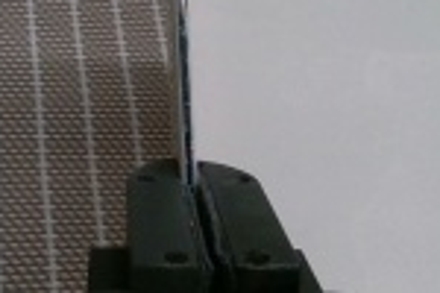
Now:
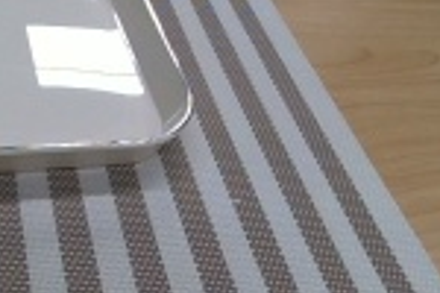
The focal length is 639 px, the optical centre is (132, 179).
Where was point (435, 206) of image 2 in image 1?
out of view
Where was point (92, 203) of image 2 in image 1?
out of view
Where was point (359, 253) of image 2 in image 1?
out of view
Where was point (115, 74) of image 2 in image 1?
out of view
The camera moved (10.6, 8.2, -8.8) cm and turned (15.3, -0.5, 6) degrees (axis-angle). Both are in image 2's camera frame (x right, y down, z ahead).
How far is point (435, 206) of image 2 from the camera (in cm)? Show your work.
In image 1: out of view, so can't triangulate
Estimated depth ~ 26.2 cm
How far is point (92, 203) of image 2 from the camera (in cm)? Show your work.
In image 1: out of view, so can't triangulate
Estimated depth ~ 22.8 cm
